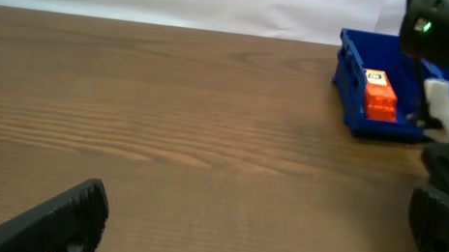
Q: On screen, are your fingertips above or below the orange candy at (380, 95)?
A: below
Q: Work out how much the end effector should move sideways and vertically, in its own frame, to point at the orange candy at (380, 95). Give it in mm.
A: right 144 mm, down 113 mm
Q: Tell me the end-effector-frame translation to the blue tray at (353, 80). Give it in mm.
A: right 113 mm, down 102 mm, forward 304 mm
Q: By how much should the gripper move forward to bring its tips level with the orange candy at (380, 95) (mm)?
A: 287 mm
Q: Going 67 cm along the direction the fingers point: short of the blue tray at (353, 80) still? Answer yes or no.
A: no
